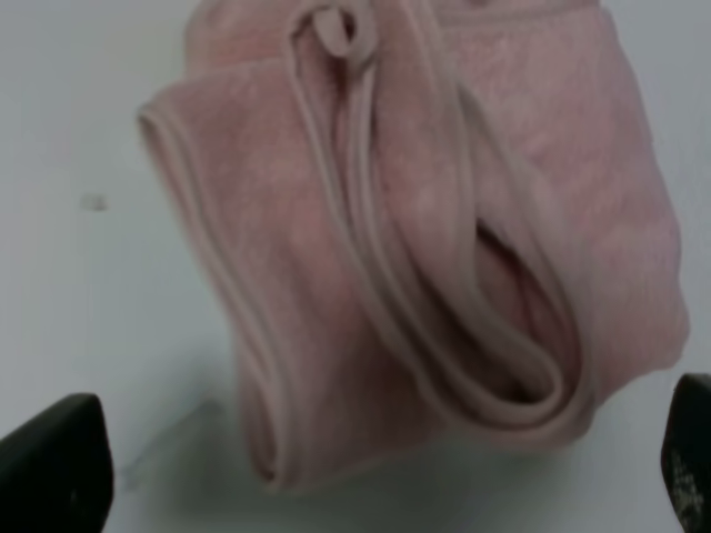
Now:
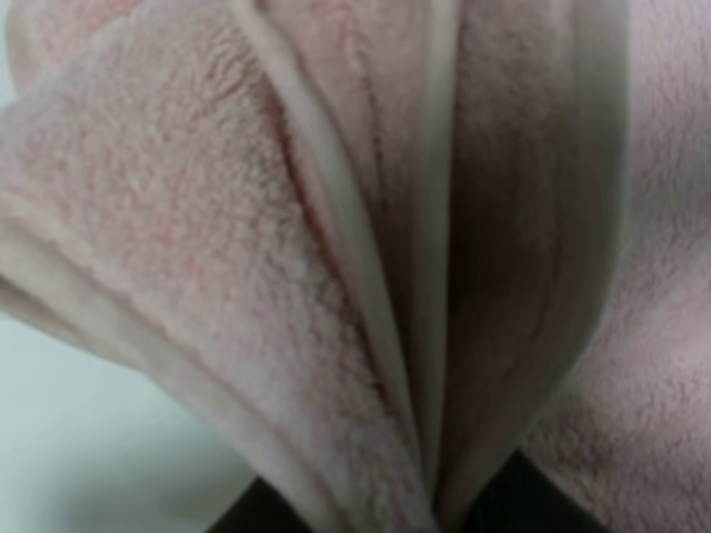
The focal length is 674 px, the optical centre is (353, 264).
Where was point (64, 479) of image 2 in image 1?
[135, 304]
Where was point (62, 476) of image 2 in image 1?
[134, 302]
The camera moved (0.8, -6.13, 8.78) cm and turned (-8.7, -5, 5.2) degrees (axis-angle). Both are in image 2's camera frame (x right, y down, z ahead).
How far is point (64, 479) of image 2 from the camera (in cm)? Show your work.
Same point in image 1: (135, 304)
Lens distortion: small
With the camera's turn undone = (135, 304) rotated by (8.7, 5, -5.2) degrees = (198, 218)
Parallax in y = 218 − 479 = -261 px
Pixels from centre = 218 − 264 = -46 px
Depth = (focal length × move down − pixels from centre × move ahead) / parallax = (674 × (-6.13) − (-46) × 8.78) / (-261) = (-4131.62 − (-403.88)) / (-261) = -3727.74 / (-261) = 14.3 cm
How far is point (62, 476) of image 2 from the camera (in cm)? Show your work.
Same point in image 1: (134, 302)
Lens distortion: small
With the camera's turn undone = (134, 302) rotated by (8.7, 5, -5.2) degrees = (197, 216)
Parallax in y = 216 − 476 = -260 px
Pixels from centre = 216 − 264 = -48 px
Depth = (focal length × move down − pixels from centre × move ahead) / parallax = (674 × (-6.13) − (-48) × 8.78) / (-260) = (-4131.62 − (-421.44)) / (-260) = -3710.18 / (-260) = 14.3 cm
